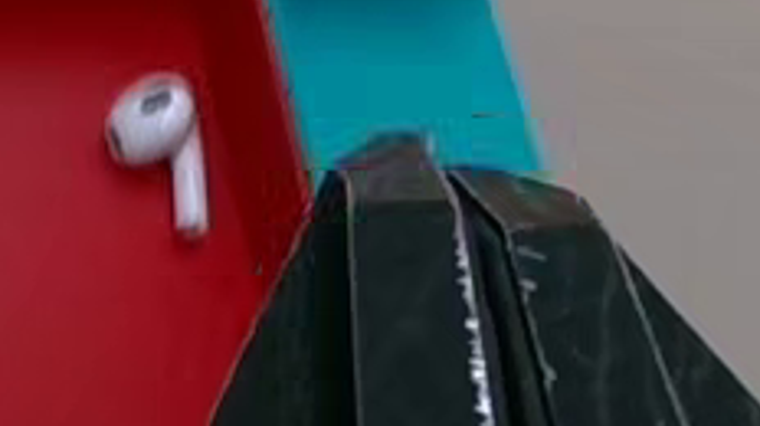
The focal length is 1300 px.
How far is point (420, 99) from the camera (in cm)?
28.7
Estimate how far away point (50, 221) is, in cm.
24.3
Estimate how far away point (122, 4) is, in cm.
26.3
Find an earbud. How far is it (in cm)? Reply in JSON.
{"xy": [152, 126], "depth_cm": 24.9}
